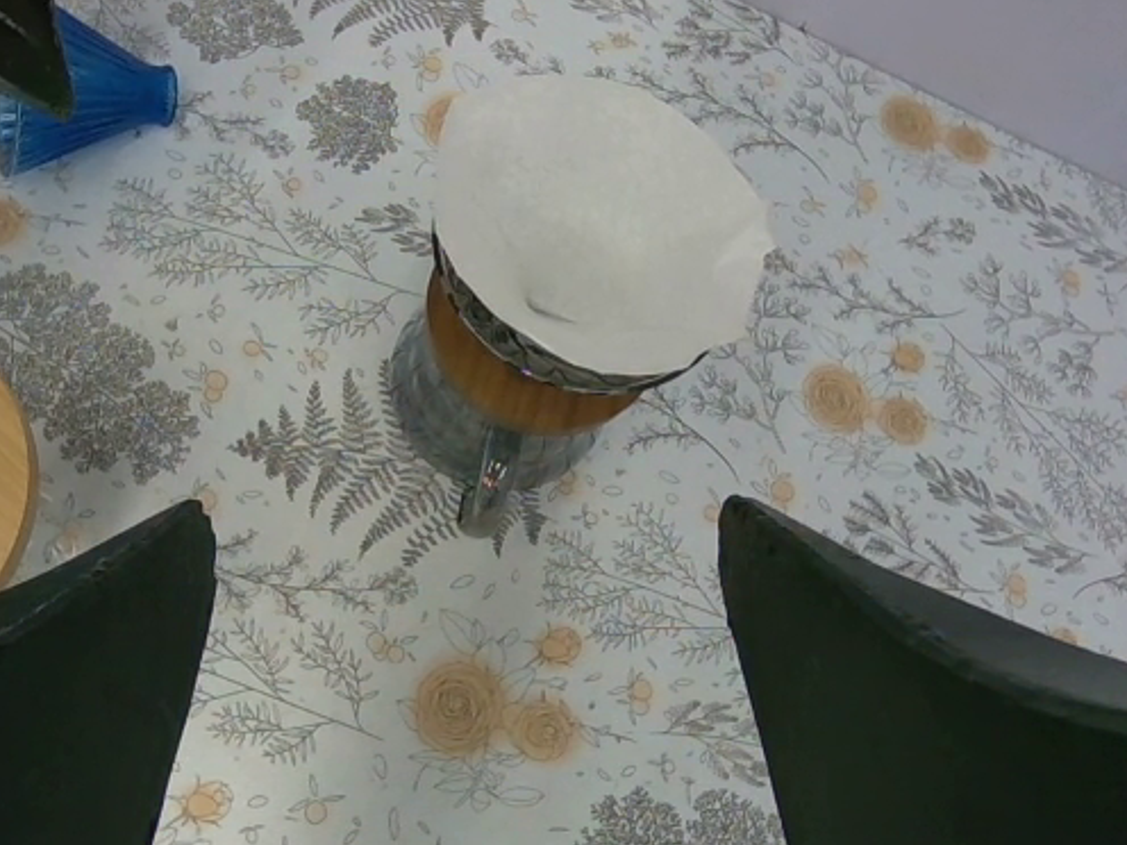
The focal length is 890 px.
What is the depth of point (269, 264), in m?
0.464
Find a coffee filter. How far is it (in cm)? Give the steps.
Position in the image: (603, 228)
Opposite edges: (440, 179), (761, 271)
Span in the image = sqrt((761 - 440)^2 + (271 - 179)^2) = 334 px
True span ≈ 10.7 cm
Distance from the camera = focal length * true span / span in the image = 890 * 10.7 / 334 = 28.5 cm
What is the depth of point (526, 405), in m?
0.339
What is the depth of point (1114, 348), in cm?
53.5
